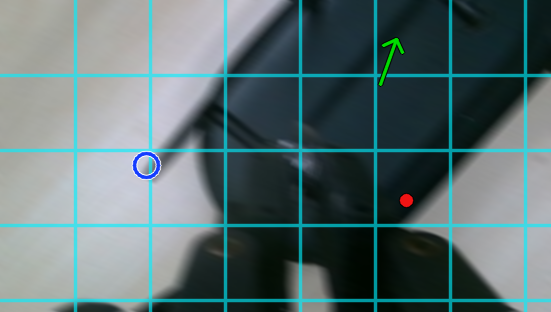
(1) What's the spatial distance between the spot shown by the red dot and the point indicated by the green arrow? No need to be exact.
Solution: 11 centimeters
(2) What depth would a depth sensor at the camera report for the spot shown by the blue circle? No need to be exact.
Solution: 29 centimeters
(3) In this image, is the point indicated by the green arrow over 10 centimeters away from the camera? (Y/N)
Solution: Y
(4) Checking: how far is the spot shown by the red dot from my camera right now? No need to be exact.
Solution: 30 centimeters
